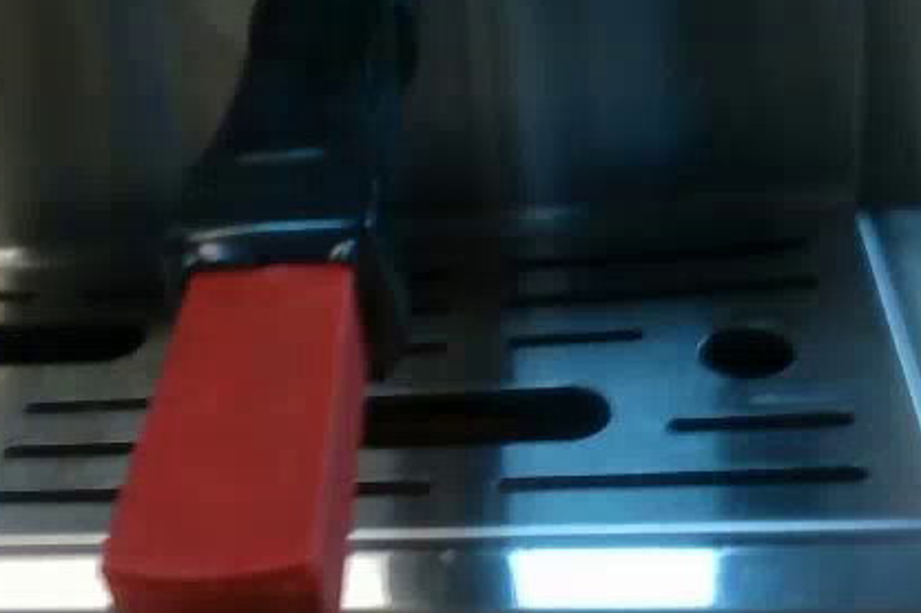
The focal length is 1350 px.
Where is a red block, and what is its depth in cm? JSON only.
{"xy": [224, 547], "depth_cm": 12.4}
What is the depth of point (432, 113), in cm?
32.6
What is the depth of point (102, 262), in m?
0.362
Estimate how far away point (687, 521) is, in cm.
24.8
